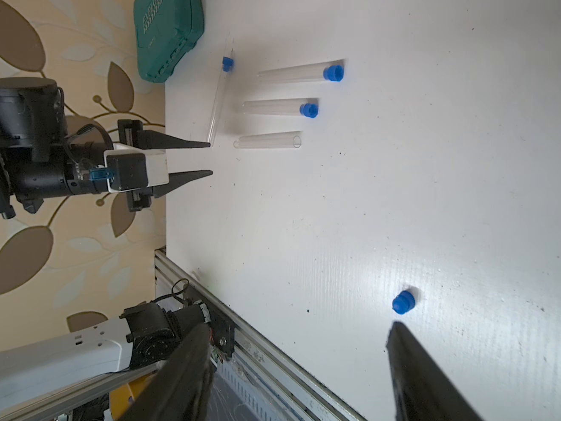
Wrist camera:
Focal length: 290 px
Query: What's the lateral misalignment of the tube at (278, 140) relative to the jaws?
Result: Left 22 mm
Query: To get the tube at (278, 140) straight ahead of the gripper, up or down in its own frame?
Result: Down
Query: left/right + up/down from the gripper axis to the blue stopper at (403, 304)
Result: Right 101 mm, down 127 mm
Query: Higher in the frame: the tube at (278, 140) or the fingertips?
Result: The tube at (278, 140)
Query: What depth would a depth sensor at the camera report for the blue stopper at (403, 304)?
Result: Approx. 265 mm
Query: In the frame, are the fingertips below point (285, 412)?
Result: No
